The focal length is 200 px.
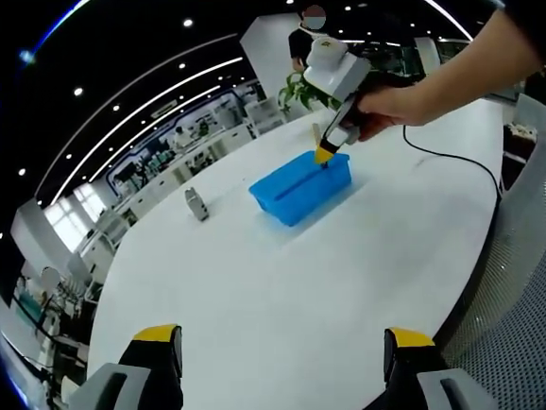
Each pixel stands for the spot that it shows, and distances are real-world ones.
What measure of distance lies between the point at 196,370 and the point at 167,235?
0.45 meters

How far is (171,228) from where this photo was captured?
57.2 cm

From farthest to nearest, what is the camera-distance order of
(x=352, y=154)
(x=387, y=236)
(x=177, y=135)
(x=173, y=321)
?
1. (x=177, y=135)
2. (x=352, y=154)
3. (x=173, y=321)
4. (x=387, y=236)

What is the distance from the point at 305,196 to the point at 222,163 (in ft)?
2.42

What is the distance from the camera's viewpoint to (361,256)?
0.21 m

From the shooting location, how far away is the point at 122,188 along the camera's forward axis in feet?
14.55

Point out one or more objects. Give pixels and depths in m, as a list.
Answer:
- white table [254, 288]: 0.243 m
- blue container [297, 190]: 0.298 m
- small grey block [196, 203]: 0.471 m

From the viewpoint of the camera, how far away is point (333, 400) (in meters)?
0.10

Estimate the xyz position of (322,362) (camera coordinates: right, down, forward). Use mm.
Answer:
(43, 140, 134)

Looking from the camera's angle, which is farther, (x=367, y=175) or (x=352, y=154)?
(x=352, y=154)

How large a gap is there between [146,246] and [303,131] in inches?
30.19

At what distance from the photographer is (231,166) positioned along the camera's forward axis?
814mm

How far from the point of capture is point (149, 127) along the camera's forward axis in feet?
14.20

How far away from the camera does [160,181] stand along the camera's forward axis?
2.35 meters

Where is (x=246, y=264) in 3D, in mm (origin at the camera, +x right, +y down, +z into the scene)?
(-42, 89, 291)

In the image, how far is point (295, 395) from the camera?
0.11m

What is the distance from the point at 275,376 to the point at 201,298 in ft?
0.57

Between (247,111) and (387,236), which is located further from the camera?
(247,111)
